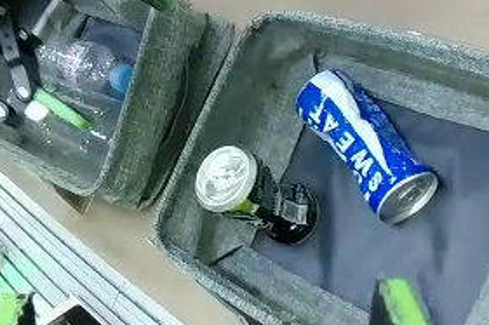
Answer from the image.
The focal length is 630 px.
Viewing this image upside down (turned, not mirrored), which side of the blue can at pixel (397, 185) is the dark can at pixel (235, 186) on, left or right?
A. left B. right
B
To bring the dark can at pixel (235, 186) into the middle of the view after focusing on the blue can at pixel (397, 185), should I tell the operator to pan right or left?
A. left B. right
A
